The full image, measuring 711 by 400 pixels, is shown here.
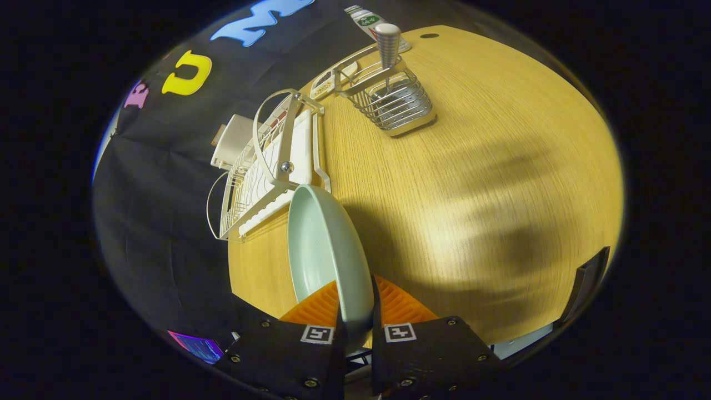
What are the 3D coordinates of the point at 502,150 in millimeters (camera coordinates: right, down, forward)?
(129, -59, 120)

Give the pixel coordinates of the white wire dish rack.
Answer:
(266, 166)

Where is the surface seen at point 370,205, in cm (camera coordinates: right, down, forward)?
(1.1, -0.2, 20.1)

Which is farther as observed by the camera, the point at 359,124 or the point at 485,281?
the point at 359,124

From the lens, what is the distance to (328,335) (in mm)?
60

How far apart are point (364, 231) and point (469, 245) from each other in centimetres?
11.0

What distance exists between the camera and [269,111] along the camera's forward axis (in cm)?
63.0

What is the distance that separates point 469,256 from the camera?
0.122m

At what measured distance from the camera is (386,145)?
211 mm

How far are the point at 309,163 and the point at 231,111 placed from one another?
70.9cm

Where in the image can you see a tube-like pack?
(369, 22)

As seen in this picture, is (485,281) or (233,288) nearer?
(485,281)

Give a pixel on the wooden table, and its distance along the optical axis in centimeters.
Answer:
(472, 183), 13.6 centimeters

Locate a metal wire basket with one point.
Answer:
(397, 103)

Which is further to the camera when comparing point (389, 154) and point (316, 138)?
point (316, 138)

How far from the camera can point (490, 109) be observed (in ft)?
0.430

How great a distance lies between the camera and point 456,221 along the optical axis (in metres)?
0.137

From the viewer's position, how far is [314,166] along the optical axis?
26.7 cm

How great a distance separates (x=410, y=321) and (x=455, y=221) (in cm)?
10.0

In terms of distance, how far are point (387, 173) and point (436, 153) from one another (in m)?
0.059

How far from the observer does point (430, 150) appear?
17.0 cm

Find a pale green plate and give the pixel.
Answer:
(324, 249)

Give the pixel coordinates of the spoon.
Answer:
(387, 53)
